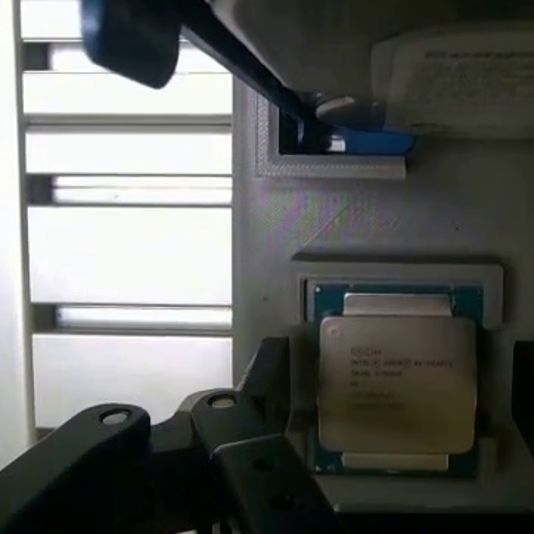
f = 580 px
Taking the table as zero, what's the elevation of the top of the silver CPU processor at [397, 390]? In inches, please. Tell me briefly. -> The top of the silver CPU processor at [397, 390] is 0.7 inches above the table.
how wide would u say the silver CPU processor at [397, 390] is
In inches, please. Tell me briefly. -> To fit around the silver CPU processor at [397, 390], the fingers should spread 1.6 inches.
